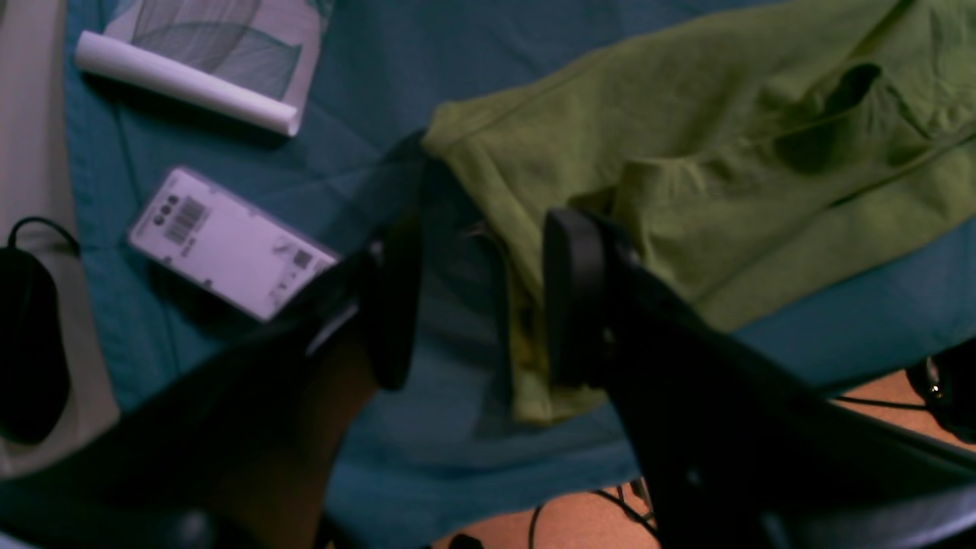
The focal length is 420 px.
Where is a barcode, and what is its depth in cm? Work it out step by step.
Position in the image: (186, 219)
Edge pixels: (174, 241), (196, 201)
Size in the image = sqrt((196 - 174)^2 + (241 - 201)^2) = 46 px
Real size: about 2.4 cm
Distance = focal length * real size / size in the image = 420 * 2.4 / 46 = 21.9 cm
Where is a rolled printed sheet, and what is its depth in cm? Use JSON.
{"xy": [207, 62], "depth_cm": 22.7}
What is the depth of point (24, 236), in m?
0.229
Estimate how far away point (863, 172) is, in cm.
21.3
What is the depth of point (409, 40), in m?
0.230
